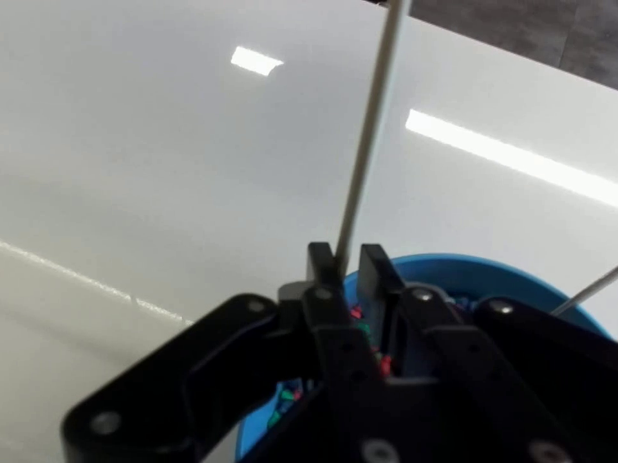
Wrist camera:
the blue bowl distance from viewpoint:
21.2cm
